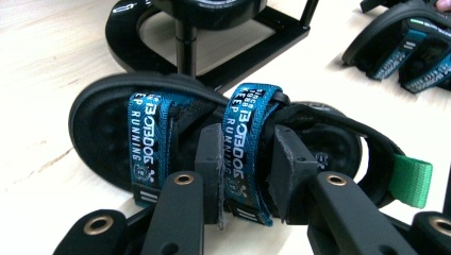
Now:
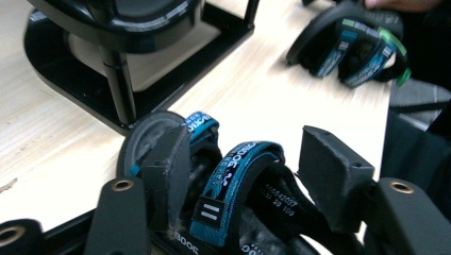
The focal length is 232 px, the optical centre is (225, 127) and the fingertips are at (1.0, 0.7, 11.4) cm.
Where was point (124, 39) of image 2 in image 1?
[199, 14]
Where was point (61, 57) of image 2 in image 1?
[133, 43]
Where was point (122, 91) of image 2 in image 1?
[188, 67]
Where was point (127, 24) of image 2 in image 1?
[202, 1]
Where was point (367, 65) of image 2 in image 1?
[435, 68]
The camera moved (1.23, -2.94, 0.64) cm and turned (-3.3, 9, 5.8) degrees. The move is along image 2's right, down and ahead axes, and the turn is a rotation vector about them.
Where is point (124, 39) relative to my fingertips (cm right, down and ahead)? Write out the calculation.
Match in image 1: (199, 14)
Lens distortion: small
Without the rotation = (199, 14) rotated by (3.3, -9, -5.8) degrees = (147, -2)
Disparity in y = -2 - 39 = -41 px
Pixels from centre = -2 - 127 = -129 px
Depth = (focal length * move down - pixels from centre * move ahead) / disparity = (232 * (-2.94) - (-129) * 0.64) / (-41) = (-682.08 - (-82.56)) / (-41) = -599.52 / (-41) = 14.6 cm
Right of the camera = (x - centre x) * depth / focal length = (124 - 225) * 14.6 / 232 = -6.4 cm
Down from the camera = (y - centre y) * depth / focal length = (39 - 127) * 14.6 / 232 = -5.5 cm
Offset = (right, down, depth) - fingertips = (-6.4, -5.5, 14.6) - (1.0, 0.7, 11.4) = (-7.4, -6.2, 3.2) cm
Would the fingertips close on that exact spot? no
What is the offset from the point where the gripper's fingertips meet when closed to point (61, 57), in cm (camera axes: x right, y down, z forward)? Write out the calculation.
Match in image 1: (133, 43)
Lens distortion: small
Without the rotation = (133, 43) rotated by (3.3, -9, -5.8) degrees = (75, 33)
Disparity in y = 33 - 57 = -24 px
Pixels from centre = 33 - 127 = -94 px
Depth = (focal length * move down - pixels from centre * move ahead) / disparity = (232 * (-2.94) - (-94) * 0.64) / (-24) = (-682.08 - (-60.16)) / (-24) = -621.92 / (-24) = 25.9 cm
Right of the camera ≈ -18.6 cm
Down from the camera ≈ -7.9 cm
Offset = (right, down, depth) - fingertips = (-18.6, -7.9, 25.9) - (1.0, 0.7, 11.4) = (-19.6, -8.6, 14.5) cm
Would the fingertips close on that exact spot? no
